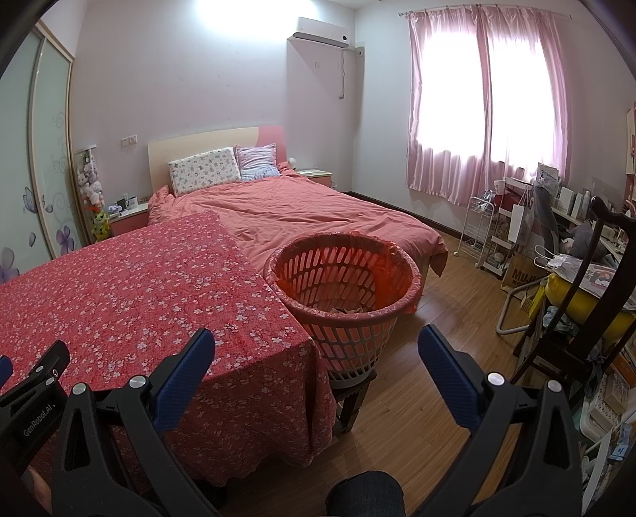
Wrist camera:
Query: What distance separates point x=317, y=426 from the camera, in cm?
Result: 32.3 centimetres.
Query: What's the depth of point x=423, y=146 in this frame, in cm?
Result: 219.3 centimetres.
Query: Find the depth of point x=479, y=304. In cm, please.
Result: 134.1 centimetres.
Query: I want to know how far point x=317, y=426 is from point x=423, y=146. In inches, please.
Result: 102.4 inches.
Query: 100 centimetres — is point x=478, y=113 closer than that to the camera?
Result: No.
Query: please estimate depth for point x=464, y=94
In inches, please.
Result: 62.6 inches.
